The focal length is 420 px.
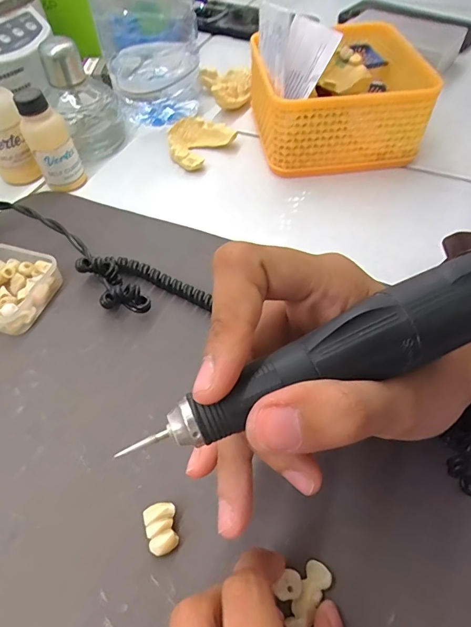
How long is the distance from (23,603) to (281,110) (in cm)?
32.3

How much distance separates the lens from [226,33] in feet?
1.71

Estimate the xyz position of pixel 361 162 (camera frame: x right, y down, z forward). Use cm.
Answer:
(10.4, -12.4, 34.1)

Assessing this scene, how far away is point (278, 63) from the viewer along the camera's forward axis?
0.31 meters

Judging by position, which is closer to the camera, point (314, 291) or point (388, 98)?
point (314, 291)

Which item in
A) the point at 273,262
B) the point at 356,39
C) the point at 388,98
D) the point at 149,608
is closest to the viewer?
the point at 273,262

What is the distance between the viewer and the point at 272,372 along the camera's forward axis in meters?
0.12

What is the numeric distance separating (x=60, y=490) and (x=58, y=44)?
322 mm

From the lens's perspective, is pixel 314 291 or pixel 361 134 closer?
pixel 314 291

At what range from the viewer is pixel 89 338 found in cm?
25.3

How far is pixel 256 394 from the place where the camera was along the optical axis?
12.2 cm

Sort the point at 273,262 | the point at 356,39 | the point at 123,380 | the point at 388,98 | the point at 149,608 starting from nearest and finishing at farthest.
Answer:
the point at 273,262
the point at 149,608
the point at 123,380
the point at 388,98
the point at 356,39

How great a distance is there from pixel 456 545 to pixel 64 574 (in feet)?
0.56

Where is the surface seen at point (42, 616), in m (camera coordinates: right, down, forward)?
(-0.079, 0.123, 0.169)

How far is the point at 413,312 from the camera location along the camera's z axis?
12.7 cm

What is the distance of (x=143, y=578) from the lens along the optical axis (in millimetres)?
174

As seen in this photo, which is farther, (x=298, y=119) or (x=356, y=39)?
(x=356, y=39)

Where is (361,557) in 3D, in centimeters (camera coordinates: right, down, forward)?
(5.5, 10.6, 18.1)

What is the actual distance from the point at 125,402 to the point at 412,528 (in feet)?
0.50

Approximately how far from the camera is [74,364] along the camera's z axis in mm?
243

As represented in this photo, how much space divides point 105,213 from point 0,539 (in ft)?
0.73

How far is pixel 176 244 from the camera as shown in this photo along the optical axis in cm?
30.3
